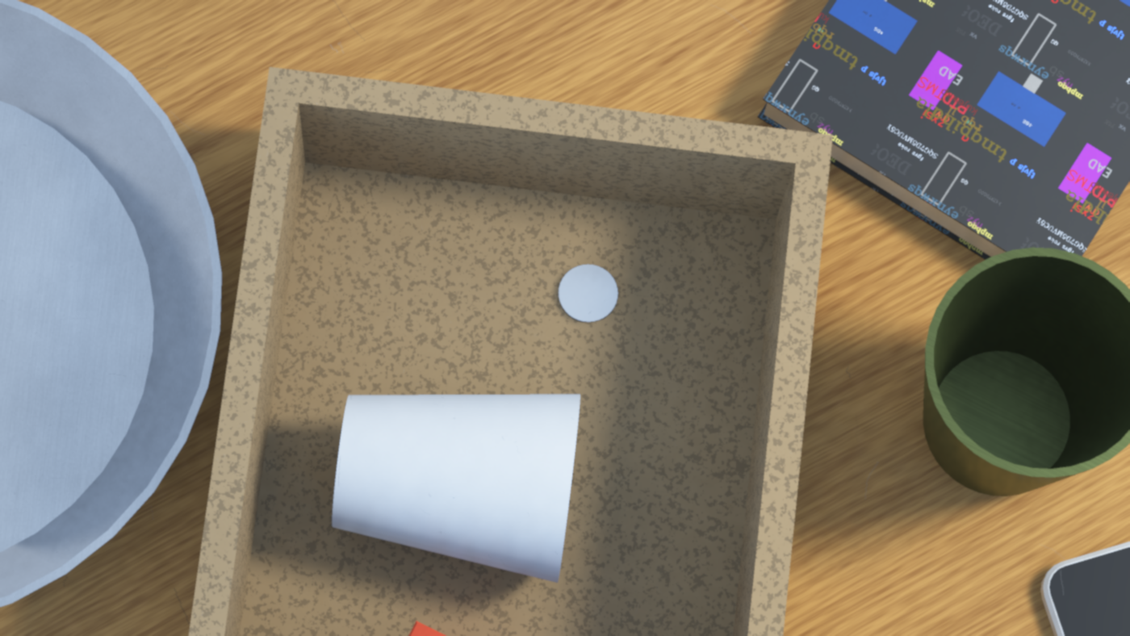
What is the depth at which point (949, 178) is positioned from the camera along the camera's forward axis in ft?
4.24

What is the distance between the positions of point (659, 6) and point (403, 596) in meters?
0.24

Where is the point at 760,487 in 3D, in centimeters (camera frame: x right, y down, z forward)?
(6.8, 5.9, 121.6)

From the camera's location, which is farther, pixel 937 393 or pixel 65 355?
pixel 65 355

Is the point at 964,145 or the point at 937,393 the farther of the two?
the point at 964,145

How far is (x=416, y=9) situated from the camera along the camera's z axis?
132.3cm

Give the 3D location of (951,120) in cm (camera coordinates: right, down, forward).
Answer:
(14.3, -7.3, 129.7)

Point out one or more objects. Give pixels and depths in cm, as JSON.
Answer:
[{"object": "cup", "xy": [461, 475], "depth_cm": 121.3}]

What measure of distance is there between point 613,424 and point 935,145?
0.516ft

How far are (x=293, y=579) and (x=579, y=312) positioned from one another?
0.470ft

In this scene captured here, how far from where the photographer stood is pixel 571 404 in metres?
1.23

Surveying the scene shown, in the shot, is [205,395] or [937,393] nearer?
[937,393]

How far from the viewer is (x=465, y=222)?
1300 millimetres

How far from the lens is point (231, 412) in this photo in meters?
1.21

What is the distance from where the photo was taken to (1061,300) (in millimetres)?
1243

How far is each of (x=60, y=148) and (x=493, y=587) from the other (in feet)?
0.75

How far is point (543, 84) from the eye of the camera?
1.32m

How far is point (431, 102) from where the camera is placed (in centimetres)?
123.6
